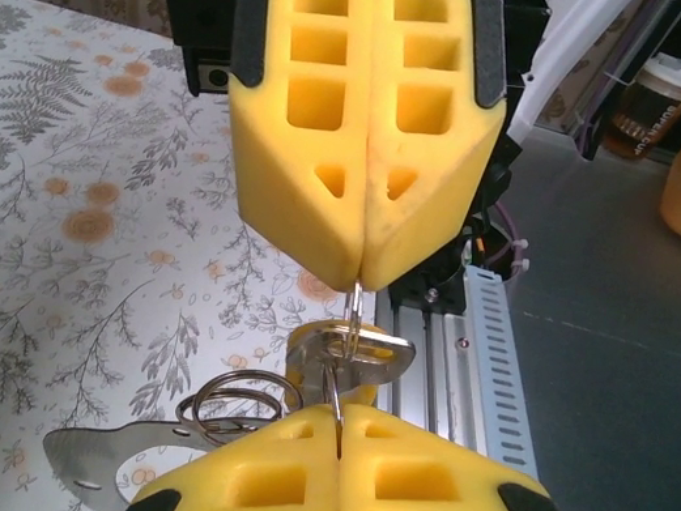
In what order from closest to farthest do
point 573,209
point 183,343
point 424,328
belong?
point 183,343, point 424,328, point 573,209

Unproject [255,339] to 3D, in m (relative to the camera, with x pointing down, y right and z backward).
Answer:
(0.065, -0.066, -0.398)

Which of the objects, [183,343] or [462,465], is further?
[183,343]

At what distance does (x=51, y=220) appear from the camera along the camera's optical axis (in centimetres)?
41.9

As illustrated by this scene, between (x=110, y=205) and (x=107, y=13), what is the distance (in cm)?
41.7

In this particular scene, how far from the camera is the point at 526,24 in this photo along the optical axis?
0.446 ft

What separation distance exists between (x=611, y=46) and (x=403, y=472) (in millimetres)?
778

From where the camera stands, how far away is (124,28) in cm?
64.4

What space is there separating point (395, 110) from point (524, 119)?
1.157ft

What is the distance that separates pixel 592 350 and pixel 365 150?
478 millimetres

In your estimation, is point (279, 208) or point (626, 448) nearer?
point (279, 208)

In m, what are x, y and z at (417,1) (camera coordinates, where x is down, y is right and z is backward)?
(-0.051, 0.015, -0.101)

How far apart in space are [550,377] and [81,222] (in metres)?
0.428

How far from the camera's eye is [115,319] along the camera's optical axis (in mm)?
377

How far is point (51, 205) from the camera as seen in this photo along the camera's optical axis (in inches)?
16.89

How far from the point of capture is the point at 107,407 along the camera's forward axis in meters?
0.334

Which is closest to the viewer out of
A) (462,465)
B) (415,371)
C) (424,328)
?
(462,465)

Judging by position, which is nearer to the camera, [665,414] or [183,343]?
[183,343]

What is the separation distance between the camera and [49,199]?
0.432 metres

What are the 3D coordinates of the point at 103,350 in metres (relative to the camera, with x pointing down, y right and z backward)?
(0.068, -0.168, -0.358)

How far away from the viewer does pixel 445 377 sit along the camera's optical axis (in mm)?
423

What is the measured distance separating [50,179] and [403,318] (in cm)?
33.9

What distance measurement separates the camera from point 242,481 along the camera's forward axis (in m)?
0.072
